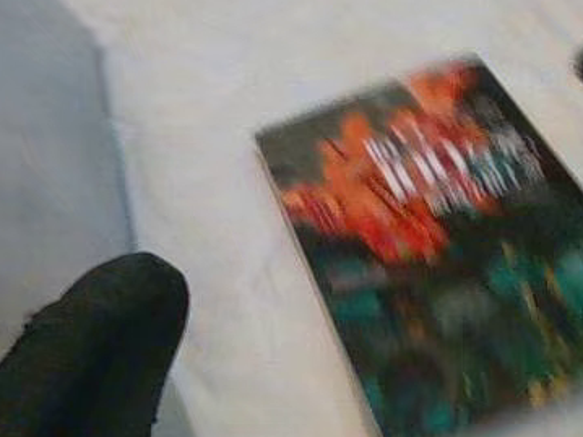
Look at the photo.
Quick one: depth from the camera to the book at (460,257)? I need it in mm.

Along the camera's viewing axis, the book at (460,257) is 320 mm out.

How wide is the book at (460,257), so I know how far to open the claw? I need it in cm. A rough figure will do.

Edge to edge, the book at (460,257) spans 14 cm.

